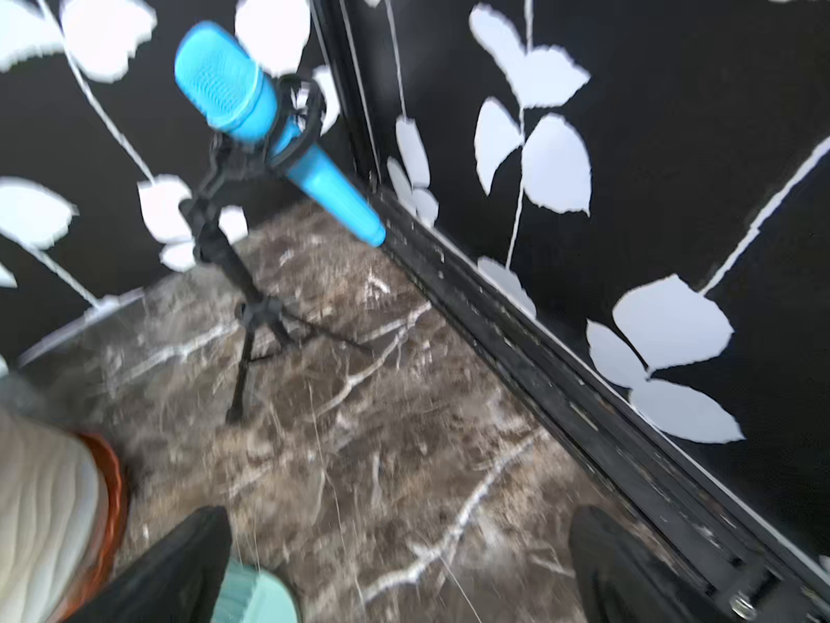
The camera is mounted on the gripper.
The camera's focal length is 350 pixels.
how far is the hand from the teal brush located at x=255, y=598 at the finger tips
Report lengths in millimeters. 276 millimeters.
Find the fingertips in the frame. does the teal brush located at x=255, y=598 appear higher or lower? Lower.
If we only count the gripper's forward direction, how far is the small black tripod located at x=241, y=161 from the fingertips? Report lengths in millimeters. 211 millimeters.
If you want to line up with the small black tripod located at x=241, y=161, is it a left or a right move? Left.
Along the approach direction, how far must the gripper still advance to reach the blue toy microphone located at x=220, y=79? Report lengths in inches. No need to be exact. 8 inches.
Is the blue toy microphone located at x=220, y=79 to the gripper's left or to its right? Left.
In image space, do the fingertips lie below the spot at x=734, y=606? No.
